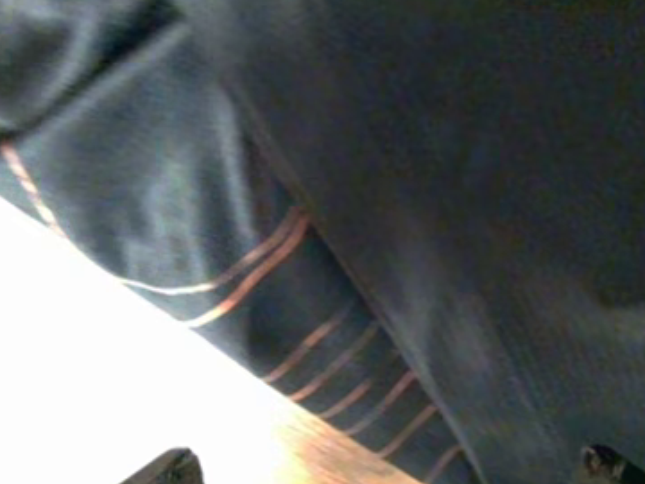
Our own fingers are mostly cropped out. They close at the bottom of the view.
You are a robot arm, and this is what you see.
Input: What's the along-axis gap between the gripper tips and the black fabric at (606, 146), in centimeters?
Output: Approximately 4.0 centimeters.
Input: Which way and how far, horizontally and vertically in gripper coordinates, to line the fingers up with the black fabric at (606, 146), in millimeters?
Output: Right: 42 millimeters, then up: 45 millimeters.
